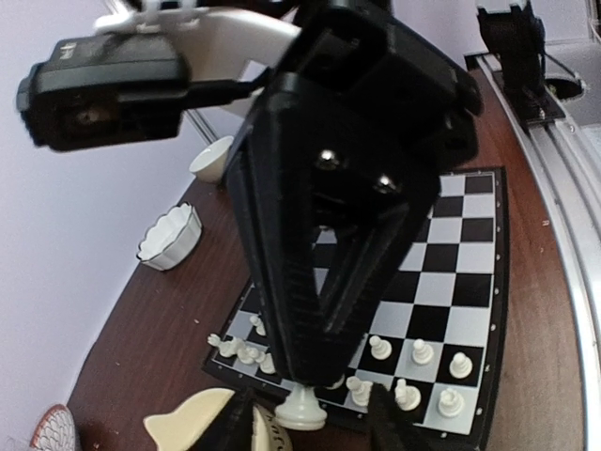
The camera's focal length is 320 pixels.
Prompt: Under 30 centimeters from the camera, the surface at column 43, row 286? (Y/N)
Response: N

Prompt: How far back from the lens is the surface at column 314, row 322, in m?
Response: 0.087 meters

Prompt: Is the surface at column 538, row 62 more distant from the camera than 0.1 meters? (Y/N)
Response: Y

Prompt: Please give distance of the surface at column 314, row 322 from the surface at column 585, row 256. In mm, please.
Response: 261 millimeters

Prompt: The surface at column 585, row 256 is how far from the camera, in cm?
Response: 20.0 centimeters

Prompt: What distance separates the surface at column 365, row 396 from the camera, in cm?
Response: 20.5 centimeters

